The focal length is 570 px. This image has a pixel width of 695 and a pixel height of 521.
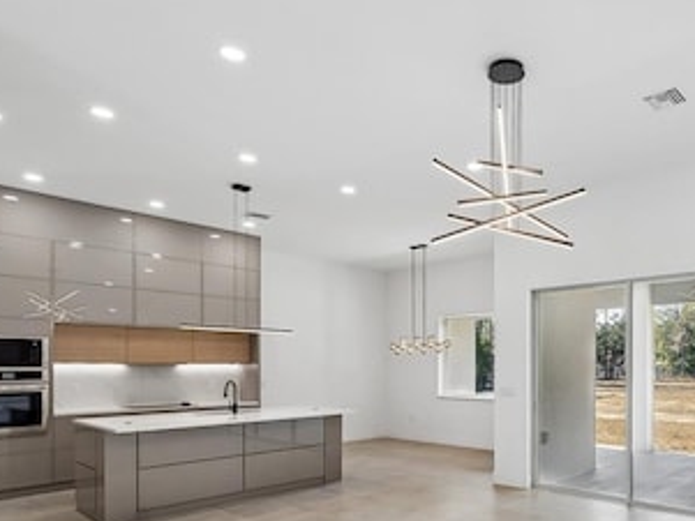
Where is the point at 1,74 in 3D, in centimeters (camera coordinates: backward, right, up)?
(-449, -215, 114)

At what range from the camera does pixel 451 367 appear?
33.4 ft

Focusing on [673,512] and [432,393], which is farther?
[432,393]

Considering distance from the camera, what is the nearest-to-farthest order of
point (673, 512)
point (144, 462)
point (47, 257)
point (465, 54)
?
point (465, 54), point (673, 512), point (144, 462), point (47, 257)

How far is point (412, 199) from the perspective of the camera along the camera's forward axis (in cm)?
676

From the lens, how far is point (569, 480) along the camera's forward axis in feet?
19.2

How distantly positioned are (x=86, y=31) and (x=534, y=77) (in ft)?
8.71

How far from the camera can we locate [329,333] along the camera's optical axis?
10.4 m

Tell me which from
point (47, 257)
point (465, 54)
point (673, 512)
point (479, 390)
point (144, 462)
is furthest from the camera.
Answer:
point (479, 390)

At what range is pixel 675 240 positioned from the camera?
5.01 meters

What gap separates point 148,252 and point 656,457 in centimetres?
657

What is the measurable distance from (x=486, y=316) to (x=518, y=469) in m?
3.92

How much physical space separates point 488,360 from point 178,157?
613 centimetres

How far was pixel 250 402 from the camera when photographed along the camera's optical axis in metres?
8.78

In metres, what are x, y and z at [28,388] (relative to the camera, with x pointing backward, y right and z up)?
(-6.84, -3.29, -1.45)

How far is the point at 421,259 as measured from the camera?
10.2 m

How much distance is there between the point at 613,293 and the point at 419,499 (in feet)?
9.76

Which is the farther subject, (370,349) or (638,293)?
(370,349)

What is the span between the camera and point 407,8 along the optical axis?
3.26 m

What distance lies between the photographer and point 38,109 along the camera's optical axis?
5.02m

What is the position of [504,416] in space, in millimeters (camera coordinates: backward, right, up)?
(-6236, 1832, -1809)

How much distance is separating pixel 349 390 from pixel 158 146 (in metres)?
6.22
